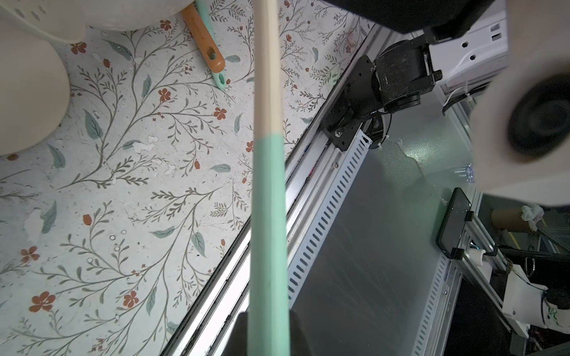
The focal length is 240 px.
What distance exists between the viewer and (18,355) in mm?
205

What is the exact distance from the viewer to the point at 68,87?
24.6 centimetres

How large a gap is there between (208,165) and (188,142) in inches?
1.49

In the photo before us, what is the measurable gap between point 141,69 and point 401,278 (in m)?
0.587

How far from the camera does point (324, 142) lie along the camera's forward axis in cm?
44.1

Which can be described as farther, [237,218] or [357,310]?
[357,310]

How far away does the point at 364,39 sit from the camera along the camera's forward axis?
1.741 feet

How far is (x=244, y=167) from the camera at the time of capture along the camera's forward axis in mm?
347

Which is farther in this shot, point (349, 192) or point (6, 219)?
point (349, 192)

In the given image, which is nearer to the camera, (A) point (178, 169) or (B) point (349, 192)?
(A) point (178, 169)

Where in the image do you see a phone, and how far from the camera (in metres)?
(453, 221), 0.640 metres

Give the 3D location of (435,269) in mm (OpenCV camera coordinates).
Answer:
(366, 211, 590)

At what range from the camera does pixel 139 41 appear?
29.2 centimetres

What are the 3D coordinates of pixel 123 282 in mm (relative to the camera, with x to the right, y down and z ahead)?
(-184, 112, 255)

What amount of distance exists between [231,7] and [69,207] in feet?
1.084

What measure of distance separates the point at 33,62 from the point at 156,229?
0.669 feet

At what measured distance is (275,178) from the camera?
69 mm

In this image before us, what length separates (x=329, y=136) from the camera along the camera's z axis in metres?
0.440
